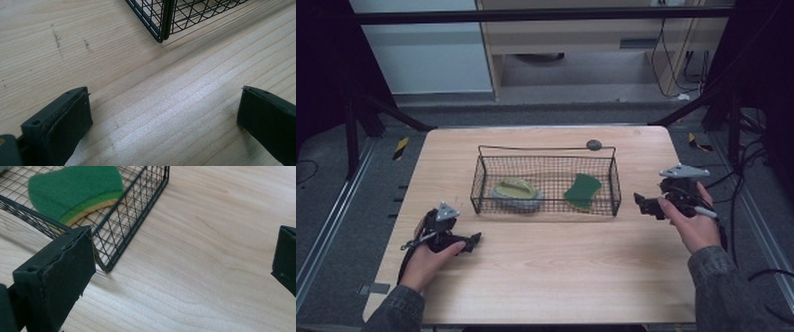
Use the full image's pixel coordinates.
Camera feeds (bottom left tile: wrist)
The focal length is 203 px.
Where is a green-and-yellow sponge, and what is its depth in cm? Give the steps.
Pixel: (77, 191)
Opposite edges: (34, 207), (120, 174)
Size in the image = sqrt((120 - 34)^2 + (207 - 174)^2) = 92 px
True size: about 9.6 cm
Depth = focal length * true size / size in the image = 203 * 9.6 / 92 = 21.2 cm
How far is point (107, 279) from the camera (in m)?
0.200
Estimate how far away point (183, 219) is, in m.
0.243
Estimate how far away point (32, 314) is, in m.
0.058
